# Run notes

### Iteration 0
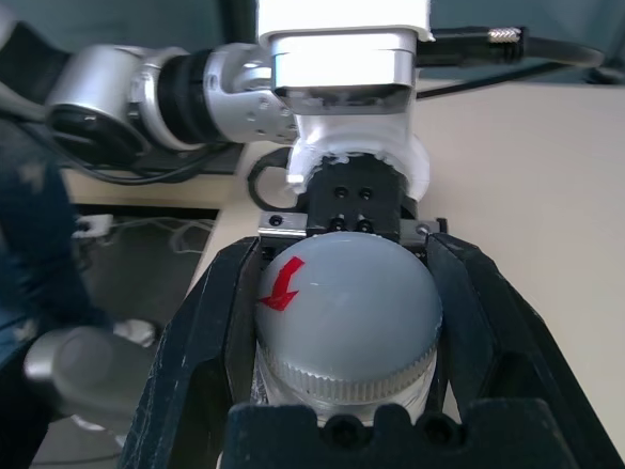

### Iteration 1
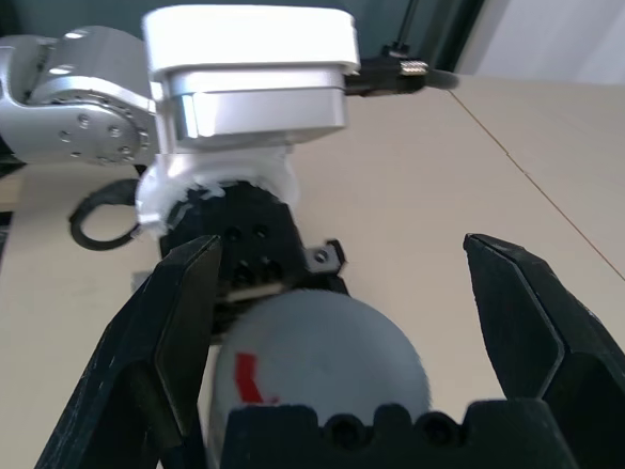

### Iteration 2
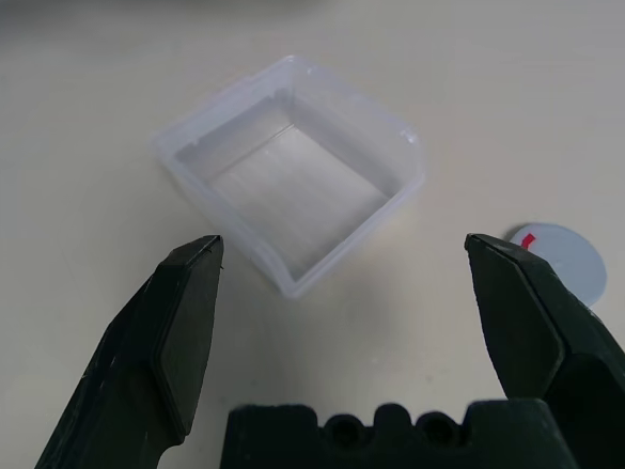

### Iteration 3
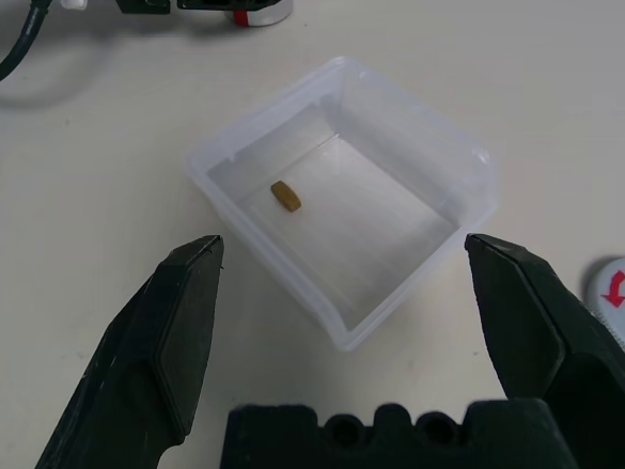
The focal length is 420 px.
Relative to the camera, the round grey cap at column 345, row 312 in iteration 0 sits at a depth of 10.4 cm.
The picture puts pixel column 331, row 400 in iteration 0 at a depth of 9.7 cm.
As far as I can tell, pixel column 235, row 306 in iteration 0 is 9.2 cm from the camera.
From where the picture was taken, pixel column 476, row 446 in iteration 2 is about 5.8 cm away.
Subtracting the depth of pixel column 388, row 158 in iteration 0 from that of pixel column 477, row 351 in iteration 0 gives -10.2 cm.
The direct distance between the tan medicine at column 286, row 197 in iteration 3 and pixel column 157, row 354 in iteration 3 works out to 13.6 cm.
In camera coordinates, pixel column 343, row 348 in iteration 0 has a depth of 9.8 cm.
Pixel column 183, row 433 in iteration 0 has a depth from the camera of 6.8 cm.
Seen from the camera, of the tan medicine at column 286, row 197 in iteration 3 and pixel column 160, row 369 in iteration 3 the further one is the tan medicine at column 286, row 197 in iteration 3.
